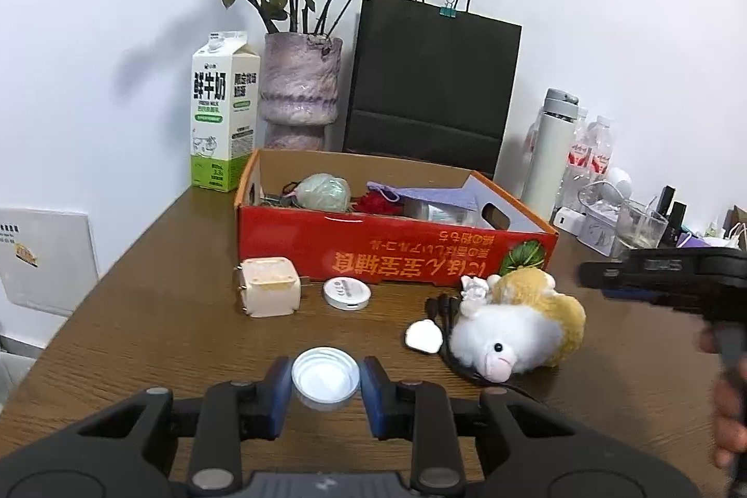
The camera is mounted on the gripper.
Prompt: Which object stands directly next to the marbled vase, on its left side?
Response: A white and green carton stands directly to the left of the marbled vase.

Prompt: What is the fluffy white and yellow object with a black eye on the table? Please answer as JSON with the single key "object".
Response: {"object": "plush toy"}

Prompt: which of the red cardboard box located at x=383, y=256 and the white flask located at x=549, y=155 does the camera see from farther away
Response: The white flask

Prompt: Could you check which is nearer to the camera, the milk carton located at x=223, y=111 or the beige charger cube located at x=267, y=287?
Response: The beige charger cube

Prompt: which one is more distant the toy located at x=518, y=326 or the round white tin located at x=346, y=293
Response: The round white tin

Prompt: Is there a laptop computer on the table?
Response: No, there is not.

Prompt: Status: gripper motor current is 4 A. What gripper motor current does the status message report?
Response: The status message reports a gripper motor current of 4 A.

